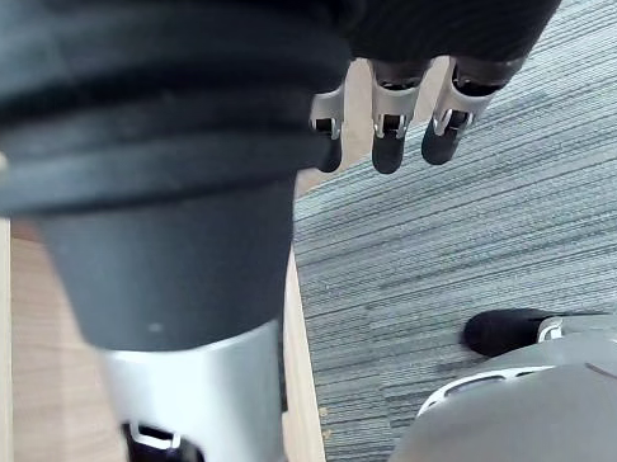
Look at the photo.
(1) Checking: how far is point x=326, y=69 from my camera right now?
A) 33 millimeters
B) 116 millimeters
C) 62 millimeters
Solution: C) 62 millimeters
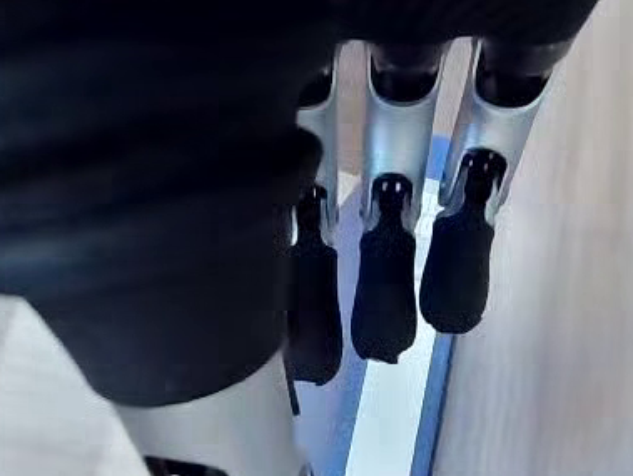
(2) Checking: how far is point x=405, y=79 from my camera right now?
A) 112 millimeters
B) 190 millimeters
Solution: A) 112 millimeters
